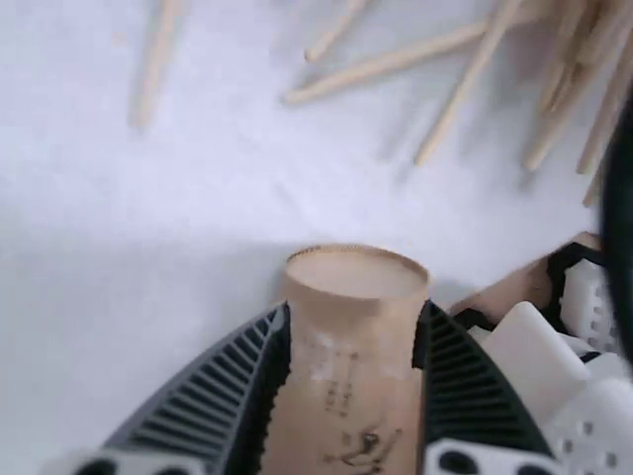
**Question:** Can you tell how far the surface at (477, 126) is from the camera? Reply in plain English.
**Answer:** It's about 169 mm away.

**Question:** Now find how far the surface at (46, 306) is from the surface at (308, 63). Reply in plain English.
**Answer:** About 148 mm, straight-line.

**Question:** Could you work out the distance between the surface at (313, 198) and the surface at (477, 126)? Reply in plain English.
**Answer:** Best guess: 68 mm.

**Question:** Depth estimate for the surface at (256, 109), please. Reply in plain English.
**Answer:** Depth: 160 mm.

